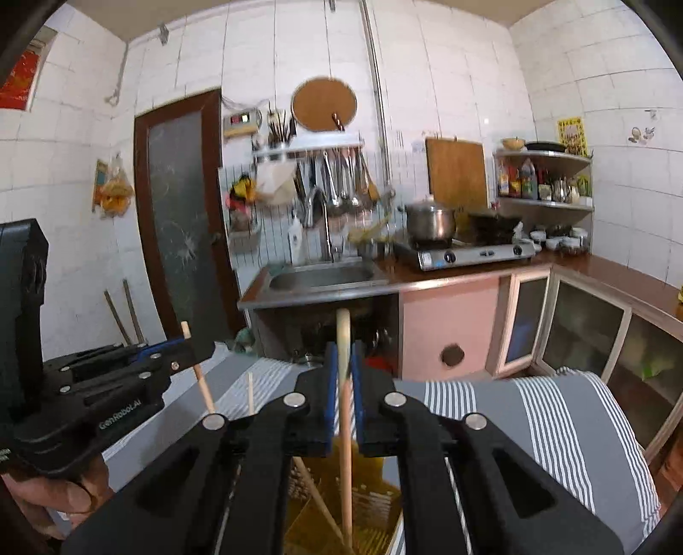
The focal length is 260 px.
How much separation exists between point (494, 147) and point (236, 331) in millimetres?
2132

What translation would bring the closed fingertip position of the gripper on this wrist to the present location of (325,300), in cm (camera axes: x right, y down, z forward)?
(-6.0, 3.4, 81.0)

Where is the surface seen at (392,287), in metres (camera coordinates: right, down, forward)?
(0.186, 0.022, 0.966)

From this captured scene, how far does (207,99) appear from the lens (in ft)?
3.698

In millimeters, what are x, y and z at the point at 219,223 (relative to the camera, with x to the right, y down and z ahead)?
(-707, -328, 1370)

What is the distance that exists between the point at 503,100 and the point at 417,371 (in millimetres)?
1948

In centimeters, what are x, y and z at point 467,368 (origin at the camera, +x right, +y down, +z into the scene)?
(67.2, 46.8, 124.6)

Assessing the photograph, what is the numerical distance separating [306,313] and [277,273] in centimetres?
32.2

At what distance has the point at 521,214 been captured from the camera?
1.521 metres

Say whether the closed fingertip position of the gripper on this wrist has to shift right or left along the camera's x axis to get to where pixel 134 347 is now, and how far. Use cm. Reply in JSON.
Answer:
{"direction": "left", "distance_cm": 13.9}

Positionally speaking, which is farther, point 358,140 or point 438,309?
point 358,140

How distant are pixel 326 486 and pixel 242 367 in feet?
1.304

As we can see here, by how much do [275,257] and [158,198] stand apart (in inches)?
33.98

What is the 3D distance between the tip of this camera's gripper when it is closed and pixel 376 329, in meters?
1.278

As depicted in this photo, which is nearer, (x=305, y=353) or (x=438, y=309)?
(x=438, y=309)

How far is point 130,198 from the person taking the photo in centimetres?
120.9

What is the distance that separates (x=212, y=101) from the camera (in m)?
1.136

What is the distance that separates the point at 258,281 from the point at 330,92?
110.8 cm

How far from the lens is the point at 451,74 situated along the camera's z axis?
123.6 centimetres

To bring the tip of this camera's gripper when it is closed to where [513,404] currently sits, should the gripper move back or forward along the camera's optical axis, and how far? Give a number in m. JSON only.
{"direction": "forward", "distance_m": 0.204}

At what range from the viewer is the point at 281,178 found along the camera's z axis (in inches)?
47.04

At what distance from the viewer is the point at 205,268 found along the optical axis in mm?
1445

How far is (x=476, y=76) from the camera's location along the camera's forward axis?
1.246m

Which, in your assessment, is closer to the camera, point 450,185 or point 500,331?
point 500,331

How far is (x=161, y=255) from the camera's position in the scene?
137.5 cm
